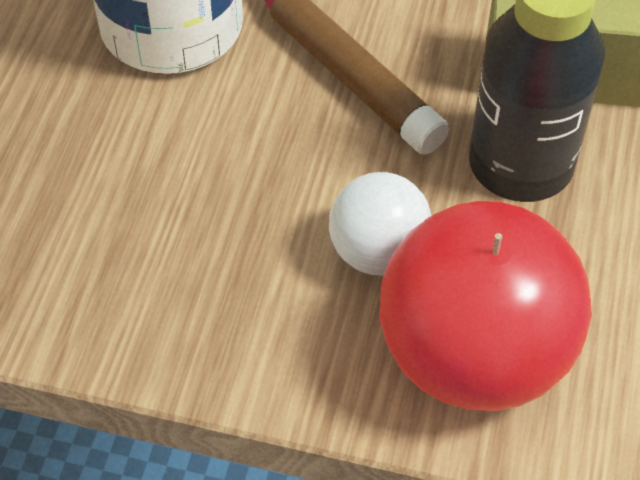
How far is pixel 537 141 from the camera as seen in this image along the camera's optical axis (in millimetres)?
546

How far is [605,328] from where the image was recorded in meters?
0.546

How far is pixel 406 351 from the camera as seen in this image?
0.489 m

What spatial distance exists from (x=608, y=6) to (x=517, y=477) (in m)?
0.214

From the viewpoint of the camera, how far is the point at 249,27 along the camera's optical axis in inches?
25.19

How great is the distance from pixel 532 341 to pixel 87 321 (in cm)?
18.8

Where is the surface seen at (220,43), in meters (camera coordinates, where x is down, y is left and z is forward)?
(-0.092, 0.046, 0.615)

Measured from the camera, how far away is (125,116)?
0.609 m

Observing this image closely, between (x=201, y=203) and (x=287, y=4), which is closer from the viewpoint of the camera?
(x=201, y=203)

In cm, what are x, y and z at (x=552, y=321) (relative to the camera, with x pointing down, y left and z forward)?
(2.9, -8.4, 47.4)

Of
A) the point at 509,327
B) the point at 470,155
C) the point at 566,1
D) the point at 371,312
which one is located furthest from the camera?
the point at 470,155

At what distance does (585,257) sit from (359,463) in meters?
0.137

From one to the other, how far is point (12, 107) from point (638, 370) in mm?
305

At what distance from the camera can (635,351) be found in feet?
1.771

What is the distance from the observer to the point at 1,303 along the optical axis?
1.812 feet

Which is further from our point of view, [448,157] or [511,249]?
[448,157]

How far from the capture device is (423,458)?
1.683 ft

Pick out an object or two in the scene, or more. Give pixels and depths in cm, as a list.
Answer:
- ball (375,219): 52.8 cm
